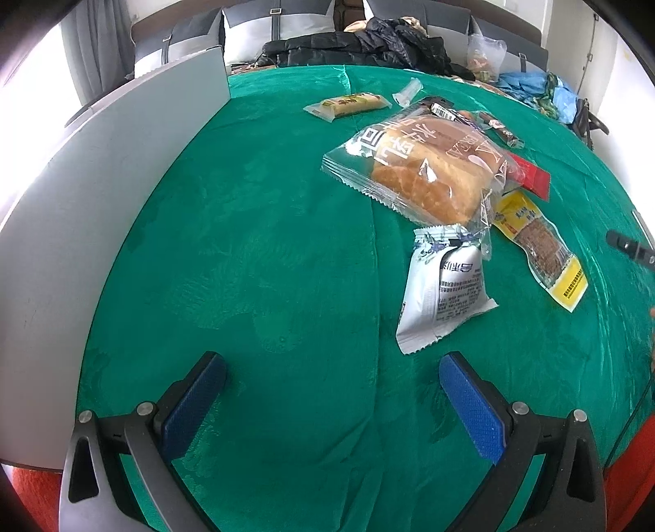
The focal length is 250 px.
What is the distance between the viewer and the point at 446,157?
120 millimetres

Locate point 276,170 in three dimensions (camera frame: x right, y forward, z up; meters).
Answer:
(-0.042, 0.181, 0.086)

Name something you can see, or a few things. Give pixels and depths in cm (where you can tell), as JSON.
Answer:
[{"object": "white snack packet", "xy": [444, 287], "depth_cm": 9.6}, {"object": "green tablecloth", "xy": [266, 246], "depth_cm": 14.2}, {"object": "red packet", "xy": [532, 176], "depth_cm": 15.1}, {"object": "large bagged bread loaf", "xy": [426, 168], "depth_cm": 12.4}, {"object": "white box", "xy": [102, 205]}, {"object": "long yellow bar", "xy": [348, 104], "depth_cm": 22.7}]

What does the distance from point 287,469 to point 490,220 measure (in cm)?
15.6

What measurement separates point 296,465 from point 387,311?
0.277 feet

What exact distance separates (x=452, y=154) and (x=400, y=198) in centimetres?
4.3

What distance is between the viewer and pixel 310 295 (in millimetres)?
126

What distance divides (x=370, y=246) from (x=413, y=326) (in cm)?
5.3

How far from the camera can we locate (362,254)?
13.9 centimetres

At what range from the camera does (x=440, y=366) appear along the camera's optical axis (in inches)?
4.06

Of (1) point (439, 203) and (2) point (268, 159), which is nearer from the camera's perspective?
(1) point (439, 203)

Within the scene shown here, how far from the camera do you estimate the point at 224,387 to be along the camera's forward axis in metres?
0.102

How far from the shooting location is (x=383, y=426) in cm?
9.4

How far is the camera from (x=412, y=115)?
0.724 ft

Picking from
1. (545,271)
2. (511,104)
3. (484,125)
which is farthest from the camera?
(511,104)

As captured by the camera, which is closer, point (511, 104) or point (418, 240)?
point (418, 240)

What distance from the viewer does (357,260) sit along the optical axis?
136mm

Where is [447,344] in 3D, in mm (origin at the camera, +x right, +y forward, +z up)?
(57, 112, -32)
